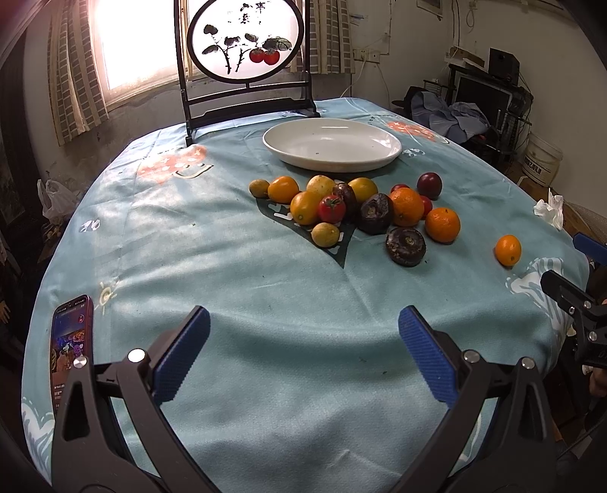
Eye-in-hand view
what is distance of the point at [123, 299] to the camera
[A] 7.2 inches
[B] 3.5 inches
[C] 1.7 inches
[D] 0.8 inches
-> A
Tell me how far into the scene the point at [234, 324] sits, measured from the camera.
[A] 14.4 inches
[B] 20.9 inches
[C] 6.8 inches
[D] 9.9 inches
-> C
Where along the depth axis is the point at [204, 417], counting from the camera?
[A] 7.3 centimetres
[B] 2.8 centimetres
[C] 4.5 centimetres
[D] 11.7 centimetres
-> D
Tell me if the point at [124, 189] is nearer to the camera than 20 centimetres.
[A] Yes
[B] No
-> B
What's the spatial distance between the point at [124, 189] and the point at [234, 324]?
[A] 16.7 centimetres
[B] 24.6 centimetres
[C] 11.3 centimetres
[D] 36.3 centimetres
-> D
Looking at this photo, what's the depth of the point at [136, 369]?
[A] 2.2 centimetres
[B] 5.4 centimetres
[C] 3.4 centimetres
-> B
